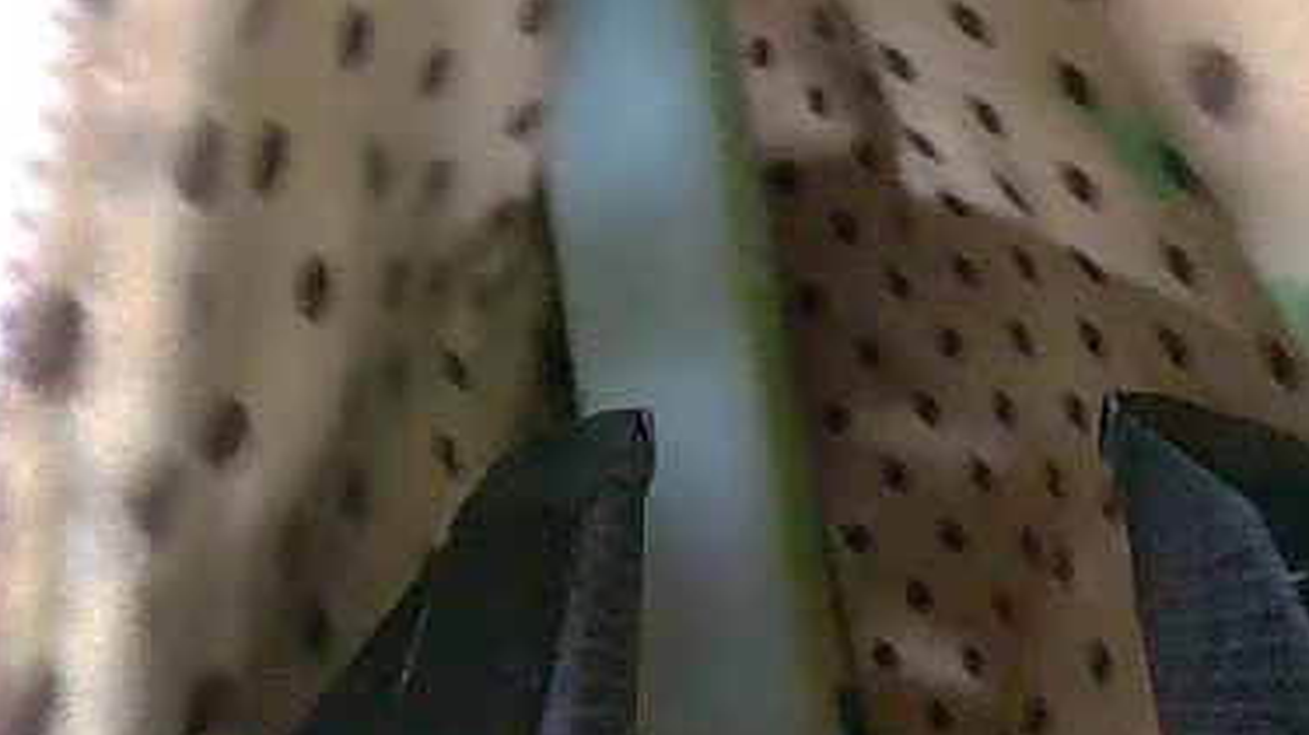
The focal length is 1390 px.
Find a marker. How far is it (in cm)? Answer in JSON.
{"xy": [666, 334], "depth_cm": 12.5}
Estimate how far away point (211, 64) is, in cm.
6.3
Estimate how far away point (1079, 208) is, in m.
0.116
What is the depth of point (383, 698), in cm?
6.5
